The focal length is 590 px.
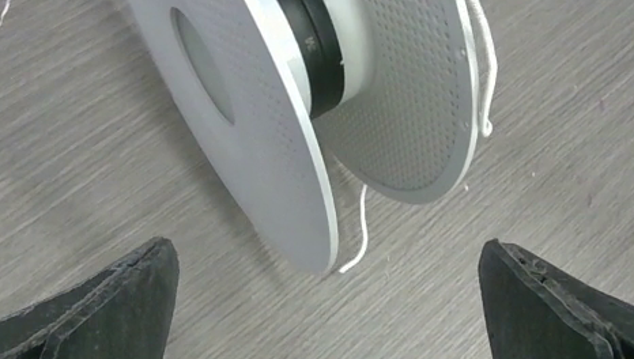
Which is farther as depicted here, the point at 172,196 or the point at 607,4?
the point at 607,4

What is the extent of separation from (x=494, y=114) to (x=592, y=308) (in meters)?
0.306

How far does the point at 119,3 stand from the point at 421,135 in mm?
219

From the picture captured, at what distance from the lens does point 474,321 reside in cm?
34.5

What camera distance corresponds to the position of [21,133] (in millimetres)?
329

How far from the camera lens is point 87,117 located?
1.109 feet

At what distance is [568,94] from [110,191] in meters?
0.304

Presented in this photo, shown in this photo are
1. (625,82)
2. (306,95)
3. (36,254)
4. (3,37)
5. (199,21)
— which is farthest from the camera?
(625,82)

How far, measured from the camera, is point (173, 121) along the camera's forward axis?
346mm

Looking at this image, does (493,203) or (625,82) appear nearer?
(493,203)

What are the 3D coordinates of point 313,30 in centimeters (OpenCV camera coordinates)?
(-0.1, -5.7, 22.7)

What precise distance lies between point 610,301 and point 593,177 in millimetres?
319

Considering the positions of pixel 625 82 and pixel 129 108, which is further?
pixel 625 82

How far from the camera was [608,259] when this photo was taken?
37.1 centimetres

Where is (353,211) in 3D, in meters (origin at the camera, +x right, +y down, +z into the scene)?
(0.022, 0.019, 0.351)

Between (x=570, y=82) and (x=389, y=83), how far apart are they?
22.0cm

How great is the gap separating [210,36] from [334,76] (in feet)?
0.196

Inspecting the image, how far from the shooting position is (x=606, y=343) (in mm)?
81

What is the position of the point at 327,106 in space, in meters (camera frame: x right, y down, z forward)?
(0.005, -0.031, 0.249)

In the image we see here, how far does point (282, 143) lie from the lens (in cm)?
19.4

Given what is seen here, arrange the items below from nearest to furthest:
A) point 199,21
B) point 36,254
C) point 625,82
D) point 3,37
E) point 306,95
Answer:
point 199,21
point 306,95
point 36,254
point 3,37
point 625,82

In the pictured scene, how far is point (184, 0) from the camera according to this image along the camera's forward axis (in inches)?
8.08

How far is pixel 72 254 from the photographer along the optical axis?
317mm
